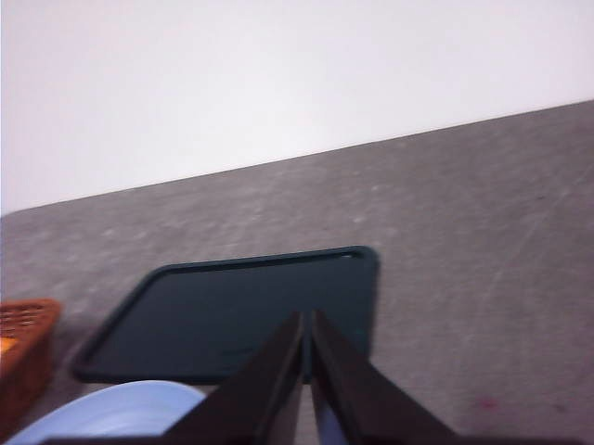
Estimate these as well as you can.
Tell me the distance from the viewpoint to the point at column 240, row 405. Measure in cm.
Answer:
7.3 cm.
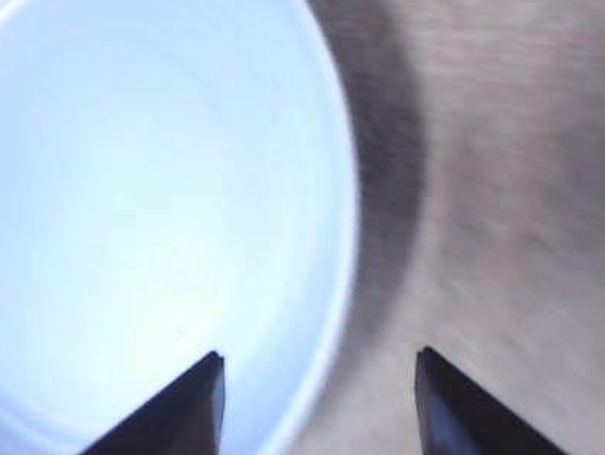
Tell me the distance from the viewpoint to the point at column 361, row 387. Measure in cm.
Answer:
18.7 cm.
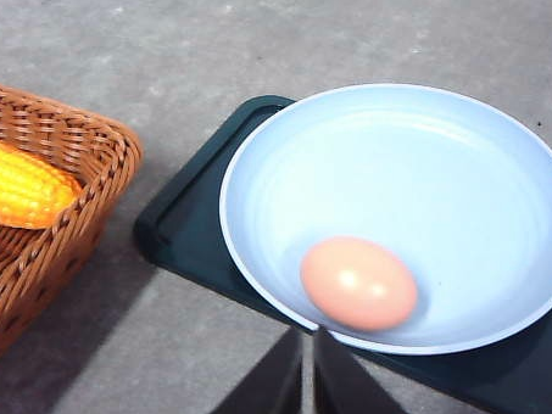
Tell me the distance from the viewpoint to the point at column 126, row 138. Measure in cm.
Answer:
30.4 cm.
